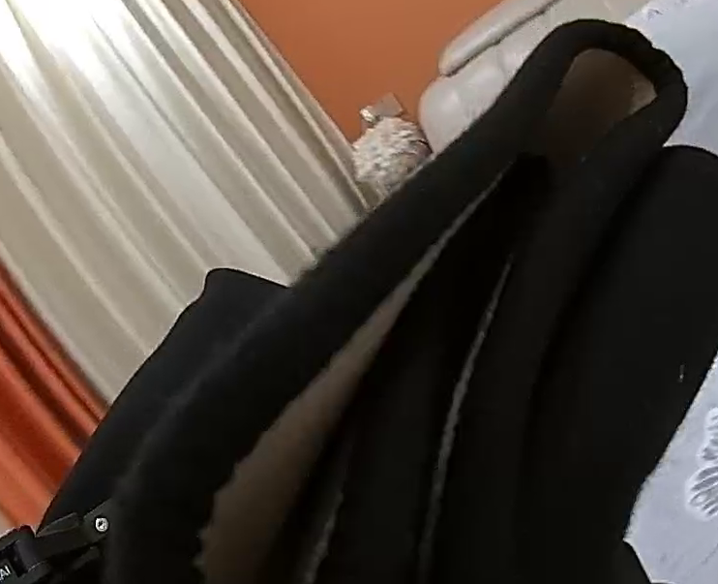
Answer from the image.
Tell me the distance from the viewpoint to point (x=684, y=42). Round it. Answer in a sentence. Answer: It's about 2 ft away.
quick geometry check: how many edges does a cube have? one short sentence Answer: A cube has 12 edges.
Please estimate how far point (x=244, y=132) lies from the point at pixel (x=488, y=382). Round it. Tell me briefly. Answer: Just about 7 ft.
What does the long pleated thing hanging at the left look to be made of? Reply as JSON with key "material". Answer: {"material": "fabric"}
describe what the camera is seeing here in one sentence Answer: A folded or bunched black fabric item with a tan inner side fills the foreground over a white patterned surface, with pale curtains, an orange wall and a cream padded seat behind it.
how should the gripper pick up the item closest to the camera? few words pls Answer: Pinch a folded edge, lift gently.
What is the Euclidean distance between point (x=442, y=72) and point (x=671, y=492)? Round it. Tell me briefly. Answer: Straight line: 6 ft.
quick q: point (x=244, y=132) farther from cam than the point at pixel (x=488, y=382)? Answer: yes
